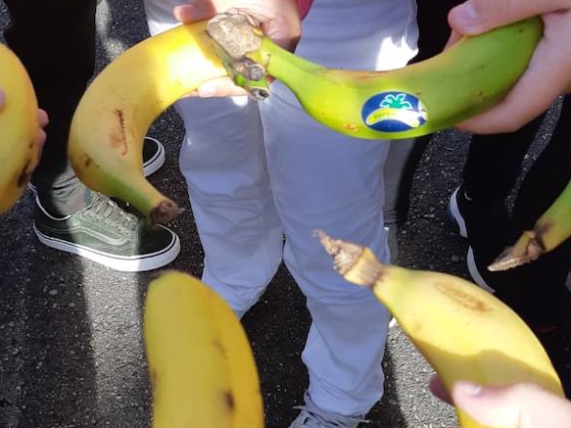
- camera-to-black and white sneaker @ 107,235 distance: 1.240 m
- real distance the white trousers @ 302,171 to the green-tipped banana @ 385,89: 0.236 m
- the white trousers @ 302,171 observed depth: 0.874 m
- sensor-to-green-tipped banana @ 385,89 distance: 0.641 m
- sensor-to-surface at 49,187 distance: 1.213 m
